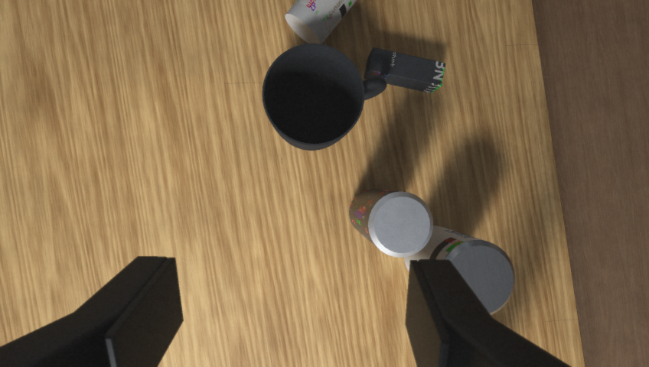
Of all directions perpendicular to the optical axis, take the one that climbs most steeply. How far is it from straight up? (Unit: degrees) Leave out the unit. 87
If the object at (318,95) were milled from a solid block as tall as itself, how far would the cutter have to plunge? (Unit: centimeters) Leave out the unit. 8.5
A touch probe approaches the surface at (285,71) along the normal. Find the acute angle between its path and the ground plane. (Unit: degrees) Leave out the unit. 2
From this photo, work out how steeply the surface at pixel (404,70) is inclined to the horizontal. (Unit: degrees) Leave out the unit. 0
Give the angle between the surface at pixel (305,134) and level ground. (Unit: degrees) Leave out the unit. 0
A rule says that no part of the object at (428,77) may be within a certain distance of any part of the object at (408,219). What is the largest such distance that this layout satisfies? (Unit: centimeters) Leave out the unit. 12.0
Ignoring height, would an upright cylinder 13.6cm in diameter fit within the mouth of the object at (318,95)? No.
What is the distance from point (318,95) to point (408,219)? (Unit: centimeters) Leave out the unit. 19.3
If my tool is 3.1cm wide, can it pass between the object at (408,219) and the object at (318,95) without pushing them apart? Yes.
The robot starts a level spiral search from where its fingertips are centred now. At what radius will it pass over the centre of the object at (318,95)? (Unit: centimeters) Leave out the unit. 10.9
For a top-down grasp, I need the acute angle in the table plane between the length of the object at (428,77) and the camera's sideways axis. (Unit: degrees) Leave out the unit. 11
